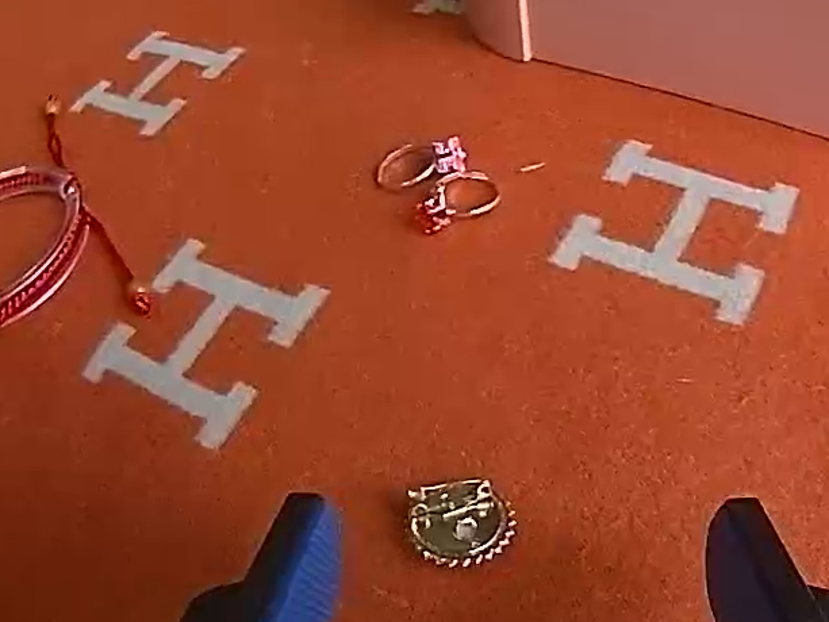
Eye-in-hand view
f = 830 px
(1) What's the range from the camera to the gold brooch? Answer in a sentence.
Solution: Its depth is about 14.4 cm.
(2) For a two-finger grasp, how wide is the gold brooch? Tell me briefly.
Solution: Somewhere near 2.0 cm.
